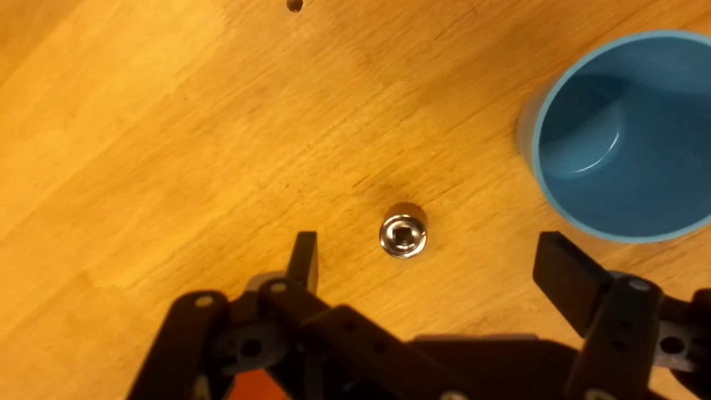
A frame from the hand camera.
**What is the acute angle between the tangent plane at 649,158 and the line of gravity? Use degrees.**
About 4 deg

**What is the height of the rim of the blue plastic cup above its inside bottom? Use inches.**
About 3.4 inches

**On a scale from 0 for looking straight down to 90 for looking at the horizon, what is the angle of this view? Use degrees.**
About 17 deg

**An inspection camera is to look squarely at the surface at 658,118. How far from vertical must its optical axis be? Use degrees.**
About 87 deg

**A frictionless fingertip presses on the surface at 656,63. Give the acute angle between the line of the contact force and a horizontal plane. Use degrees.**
About 2 deg

